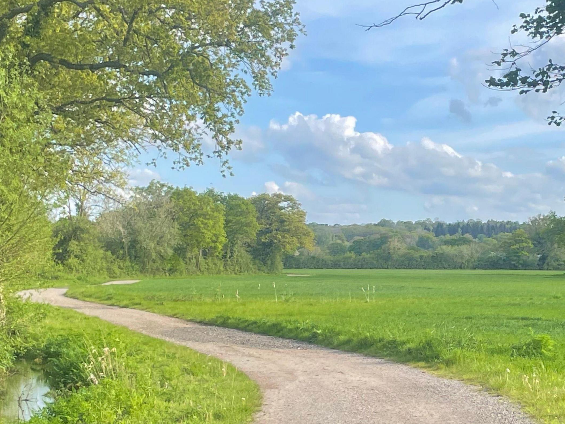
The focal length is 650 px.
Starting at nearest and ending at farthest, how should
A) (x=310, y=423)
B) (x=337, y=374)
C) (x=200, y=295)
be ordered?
(x=310, y=423) < (x=337, y=374) < (x=200, y=295)

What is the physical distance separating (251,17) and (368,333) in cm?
999

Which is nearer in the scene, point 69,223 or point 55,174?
point 55,174

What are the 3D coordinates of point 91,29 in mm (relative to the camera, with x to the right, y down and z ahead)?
(-5096, -4941, 18690)

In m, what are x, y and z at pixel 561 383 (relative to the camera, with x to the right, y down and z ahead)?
(5.36, 3.30, 11.74)

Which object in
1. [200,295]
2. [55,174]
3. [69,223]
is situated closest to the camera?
[55,174]

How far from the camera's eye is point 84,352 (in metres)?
18.4

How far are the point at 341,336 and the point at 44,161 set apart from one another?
9779mm

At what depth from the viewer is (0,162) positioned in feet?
39.5

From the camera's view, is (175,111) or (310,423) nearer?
(310,423)

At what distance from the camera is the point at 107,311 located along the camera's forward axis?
3575 centimetres

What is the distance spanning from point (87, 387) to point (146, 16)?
990 centimetres

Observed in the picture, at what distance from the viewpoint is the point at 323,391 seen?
39.9ft

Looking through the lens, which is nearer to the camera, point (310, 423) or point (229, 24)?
point (310, 423)

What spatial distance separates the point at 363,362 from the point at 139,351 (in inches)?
274

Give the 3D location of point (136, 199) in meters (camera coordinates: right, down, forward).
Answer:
(-7.85, -0.62, 36.91)

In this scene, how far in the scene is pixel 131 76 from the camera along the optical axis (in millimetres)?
19310

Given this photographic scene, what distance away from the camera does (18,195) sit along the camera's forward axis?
1268cm

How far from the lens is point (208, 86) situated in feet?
62.1

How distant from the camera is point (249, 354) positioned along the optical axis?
18253 millimetres

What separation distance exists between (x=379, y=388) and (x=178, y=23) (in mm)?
11626

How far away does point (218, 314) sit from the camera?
99.3 ft

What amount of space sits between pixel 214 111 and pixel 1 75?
316 inches
